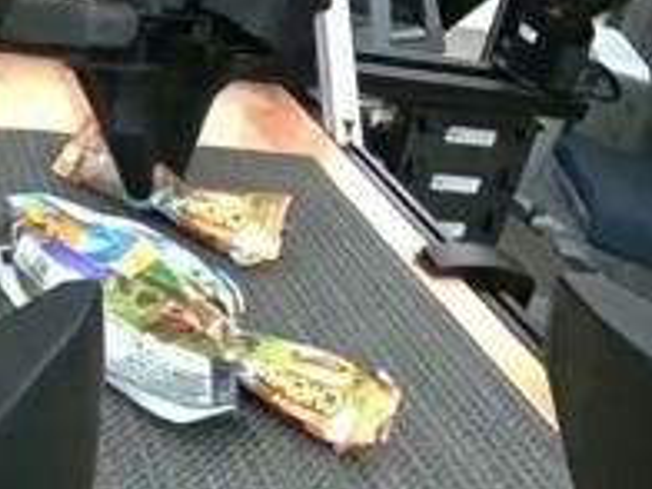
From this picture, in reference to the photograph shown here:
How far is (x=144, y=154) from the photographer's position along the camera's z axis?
0.533 metres

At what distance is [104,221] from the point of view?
0.487 m

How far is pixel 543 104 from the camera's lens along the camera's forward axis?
3.044 feet

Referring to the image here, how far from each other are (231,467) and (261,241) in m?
0.166

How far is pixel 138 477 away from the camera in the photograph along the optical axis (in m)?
0.377

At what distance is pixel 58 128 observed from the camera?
63.6 centimetres

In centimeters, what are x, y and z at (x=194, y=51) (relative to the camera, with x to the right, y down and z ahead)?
(-6.8, -9.8, 54.0)

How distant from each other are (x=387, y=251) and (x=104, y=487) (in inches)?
10.58

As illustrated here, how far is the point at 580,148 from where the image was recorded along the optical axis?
2288mm

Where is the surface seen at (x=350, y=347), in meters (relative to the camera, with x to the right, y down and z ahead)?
(0.010, 0.046, 0.497)

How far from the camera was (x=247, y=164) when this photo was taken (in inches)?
26.03

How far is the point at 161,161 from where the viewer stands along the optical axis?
548 mm

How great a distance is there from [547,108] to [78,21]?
55.2 centimetres

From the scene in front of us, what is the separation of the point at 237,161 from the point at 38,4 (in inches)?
8.33

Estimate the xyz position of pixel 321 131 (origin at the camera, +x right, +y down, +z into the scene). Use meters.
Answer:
(-0.005, -0.080, 0.754)

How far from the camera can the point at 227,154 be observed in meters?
0.670

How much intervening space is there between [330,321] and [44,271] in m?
0.143
